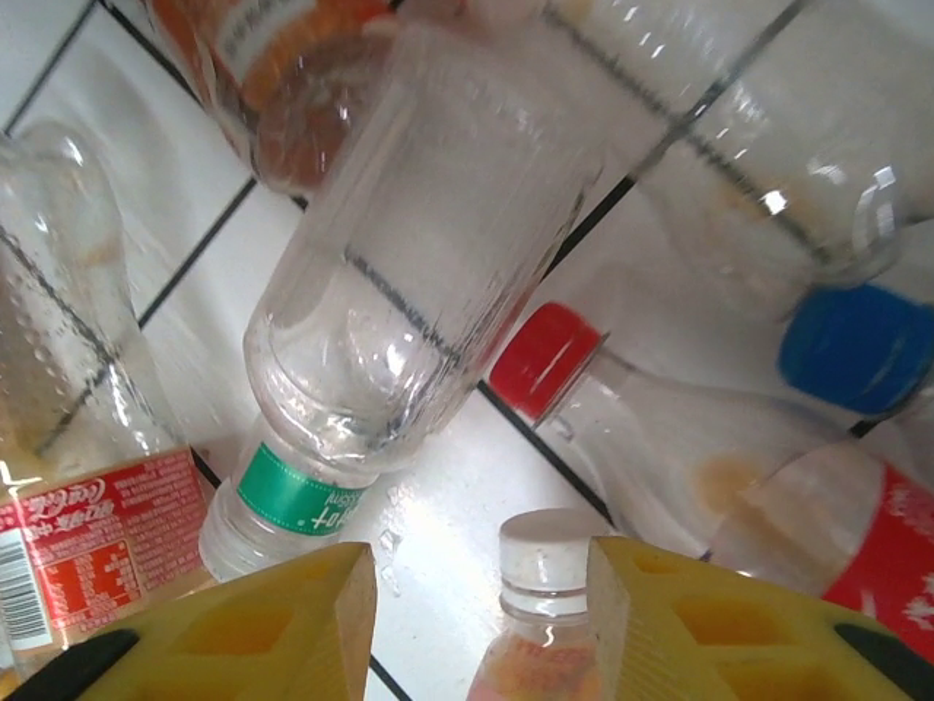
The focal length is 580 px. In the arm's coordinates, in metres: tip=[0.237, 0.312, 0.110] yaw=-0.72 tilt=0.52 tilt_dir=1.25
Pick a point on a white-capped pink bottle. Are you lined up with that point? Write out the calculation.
White-capped pink bottle: at (537, 555)
Going straight down, the gripper lands at: (543, 465)
Gap right in the image ~ 0.003 m
Gap up in the image ~ -0.016 m
Image right, in the arm's axes = (cos(yaw), sin(yaw)) = (cos(-0.72), sin(-0.72)) = (0.752, -0.659)
Image up, in the arm's axes = (-sin(yaw), cos(yaw)) = (0.659, 0.752)
Move = gap right * image right + gap up * image up = 0.003 * (0.752, -0.659) + (-0.016) * (0.659, 0.752) = (-0.008, -0.014) m
Target = tip + move = (0.237, 0.312) + (-0.008, -0.014) = (0.229, 0.298) m
Length of the move = sqrt((-0.008)**2 + (-0.014)**2) = 0.016 m
Lined up (within 0.02 m)? 0.016 < 0.02, so yes
